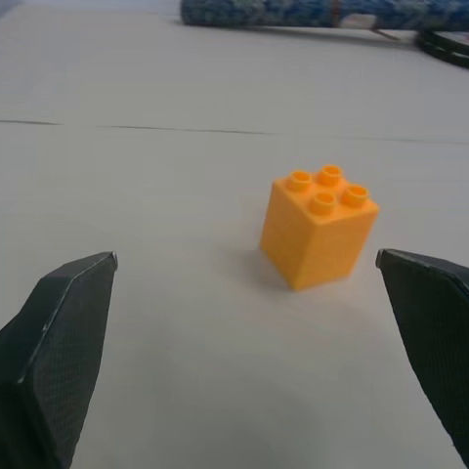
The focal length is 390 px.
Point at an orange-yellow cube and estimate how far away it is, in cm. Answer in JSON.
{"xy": [319, 227], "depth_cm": 13.6}
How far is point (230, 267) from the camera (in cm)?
16.3
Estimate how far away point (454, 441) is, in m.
0.070
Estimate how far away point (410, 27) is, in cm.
46.6
